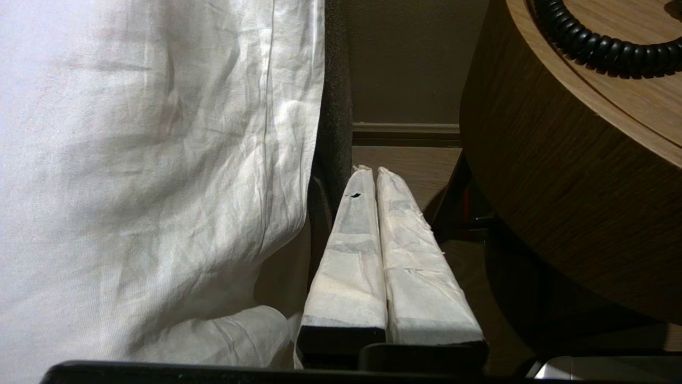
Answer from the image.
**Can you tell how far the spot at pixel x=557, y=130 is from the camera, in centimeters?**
I'd say 22.1 centimeters.

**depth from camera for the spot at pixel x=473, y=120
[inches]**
The spot at pixel x=473, y=120 sits about 12.8 inches away.

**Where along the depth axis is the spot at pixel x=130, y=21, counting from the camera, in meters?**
The depth is 0.153 meters.

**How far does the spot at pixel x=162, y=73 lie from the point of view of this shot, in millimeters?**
About 163 millimeters.

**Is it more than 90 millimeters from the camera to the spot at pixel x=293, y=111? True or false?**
true

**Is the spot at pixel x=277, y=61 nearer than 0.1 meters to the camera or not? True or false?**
false

